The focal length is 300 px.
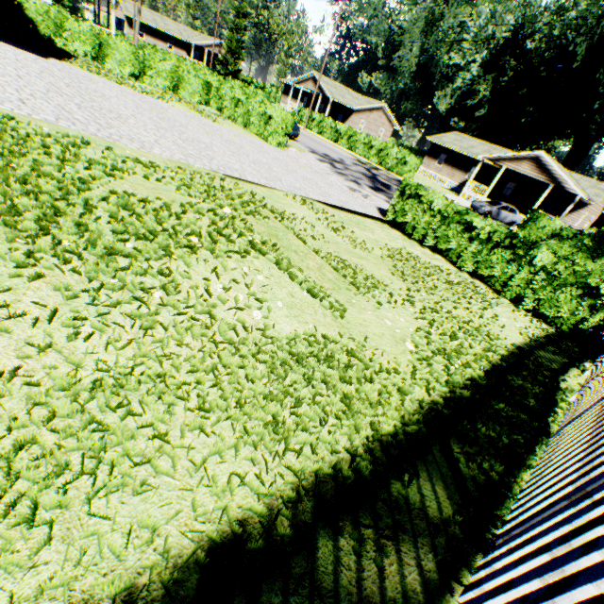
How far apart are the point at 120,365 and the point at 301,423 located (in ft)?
4.45

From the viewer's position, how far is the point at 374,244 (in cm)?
914

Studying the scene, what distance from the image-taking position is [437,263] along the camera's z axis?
412 inches

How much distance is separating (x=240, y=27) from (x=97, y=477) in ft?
210

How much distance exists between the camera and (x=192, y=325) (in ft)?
8.40

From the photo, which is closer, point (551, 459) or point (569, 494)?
point (569, 494)

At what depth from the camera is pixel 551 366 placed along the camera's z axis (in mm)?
6805

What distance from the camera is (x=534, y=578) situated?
136cm

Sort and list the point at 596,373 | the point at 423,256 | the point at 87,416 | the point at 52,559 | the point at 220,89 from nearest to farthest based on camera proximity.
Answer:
the point at 52,559
the point at 87,416
the point at 596,373
the point at 423,256
the point at 220,89

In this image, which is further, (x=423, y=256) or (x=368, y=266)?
(x=423, y=256)

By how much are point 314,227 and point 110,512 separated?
21.8 feet

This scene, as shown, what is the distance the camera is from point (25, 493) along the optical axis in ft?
4.55

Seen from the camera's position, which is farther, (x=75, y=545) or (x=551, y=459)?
(x=551, y=459)

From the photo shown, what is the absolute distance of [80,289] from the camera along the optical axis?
2.22m

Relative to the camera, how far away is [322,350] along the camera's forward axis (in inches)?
129

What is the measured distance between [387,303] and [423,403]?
2381mm

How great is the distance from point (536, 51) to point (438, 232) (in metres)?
50.8

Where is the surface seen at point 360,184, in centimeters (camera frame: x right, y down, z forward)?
(361, -719, 1847)

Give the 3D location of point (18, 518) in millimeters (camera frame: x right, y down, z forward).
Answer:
(-1238, 946, 1318)

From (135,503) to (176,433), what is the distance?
0.43m

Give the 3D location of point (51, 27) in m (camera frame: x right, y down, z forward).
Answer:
(-14.10, -15.43, 17.00)

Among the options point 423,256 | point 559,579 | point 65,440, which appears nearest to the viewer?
point 559,579

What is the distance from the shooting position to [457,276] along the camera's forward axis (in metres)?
10.1
